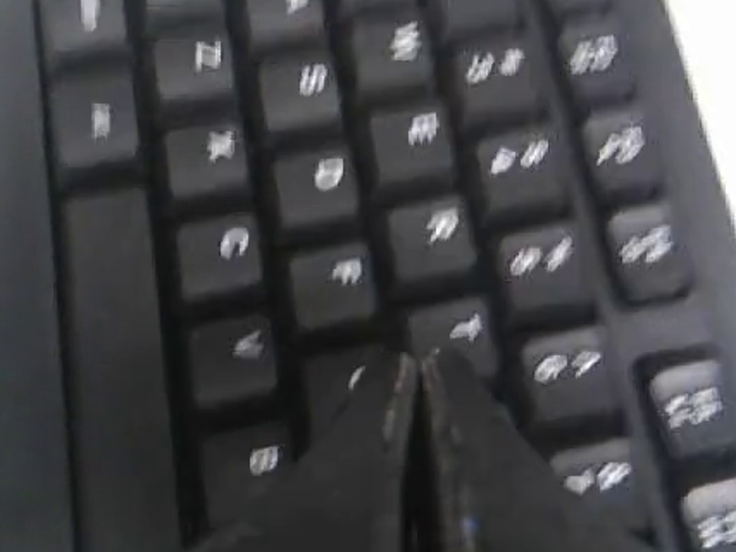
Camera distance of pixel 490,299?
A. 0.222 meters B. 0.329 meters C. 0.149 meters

C

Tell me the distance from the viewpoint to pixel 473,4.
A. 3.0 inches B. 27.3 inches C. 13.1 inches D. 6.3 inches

D

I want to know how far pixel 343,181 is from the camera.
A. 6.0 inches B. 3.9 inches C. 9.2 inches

A

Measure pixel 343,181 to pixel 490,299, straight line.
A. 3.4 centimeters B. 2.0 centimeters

A

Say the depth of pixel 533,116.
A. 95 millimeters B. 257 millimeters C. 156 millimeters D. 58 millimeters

C

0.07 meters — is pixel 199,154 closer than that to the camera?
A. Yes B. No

B

